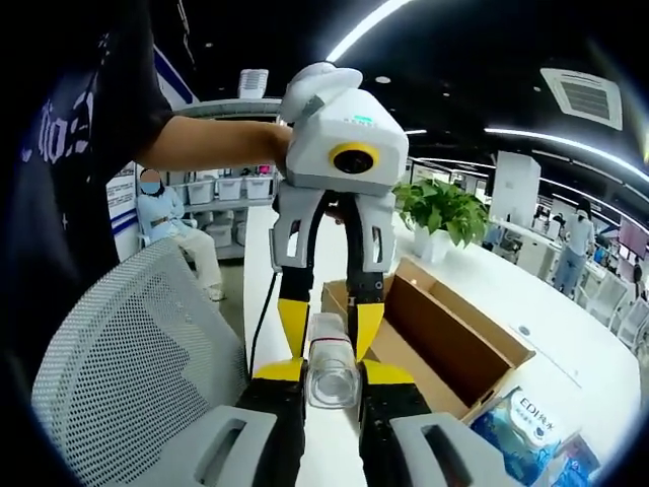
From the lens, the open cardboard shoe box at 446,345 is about 0.288 meters away.
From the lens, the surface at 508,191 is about 3.693 meters away.
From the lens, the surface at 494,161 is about 4.051 meters away.
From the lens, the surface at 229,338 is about 0.278 meters away.
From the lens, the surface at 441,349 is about 0.296 meters away.
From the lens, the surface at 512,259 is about 2.991 meters away.
